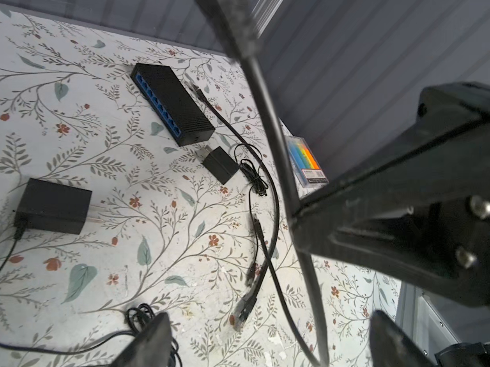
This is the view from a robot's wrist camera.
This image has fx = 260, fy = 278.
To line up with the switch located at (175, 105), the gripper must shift left.
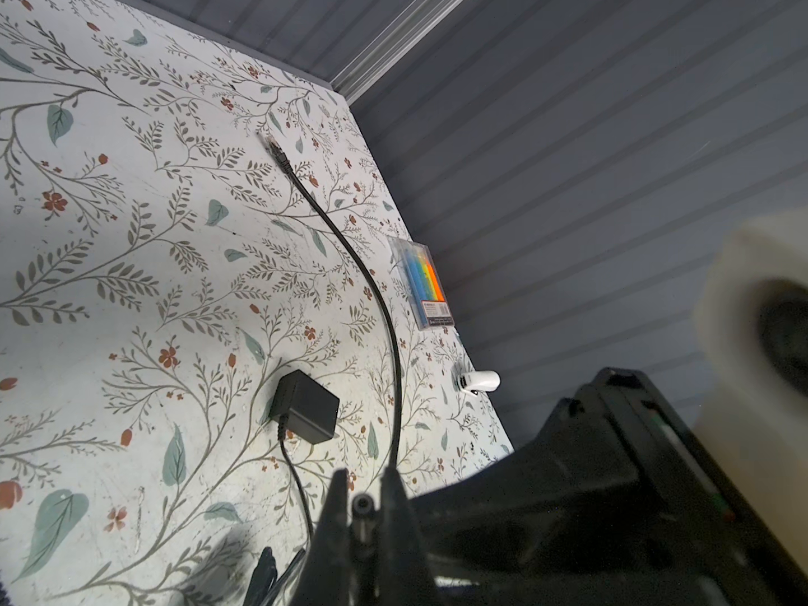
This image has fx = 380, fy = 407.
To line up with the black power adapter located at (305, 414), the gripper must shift left.
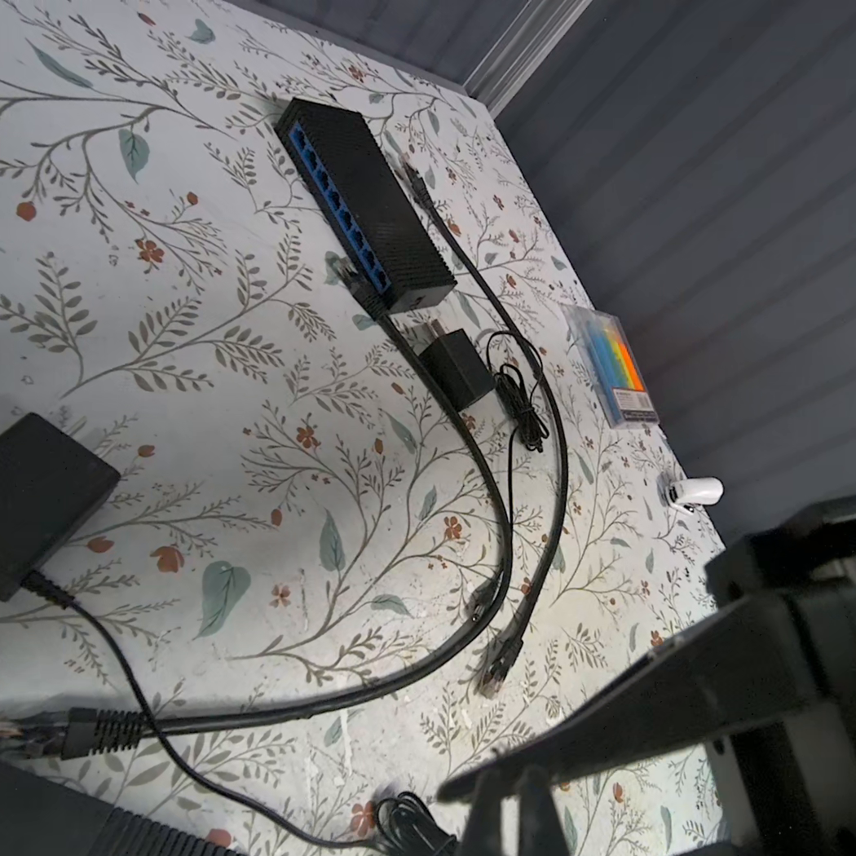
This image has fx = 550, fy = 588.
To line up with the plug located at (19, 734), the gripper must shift left.
